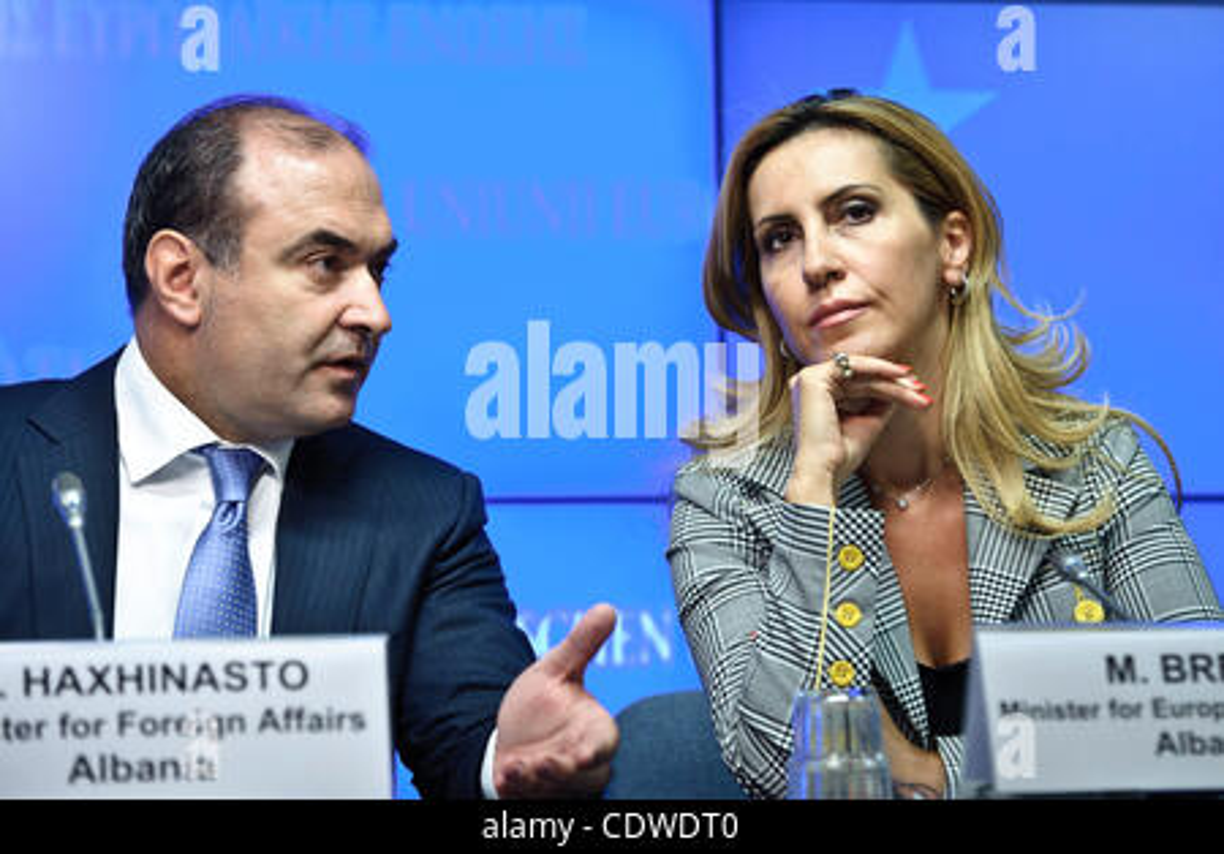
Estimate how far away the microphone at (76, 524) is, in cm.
275.5
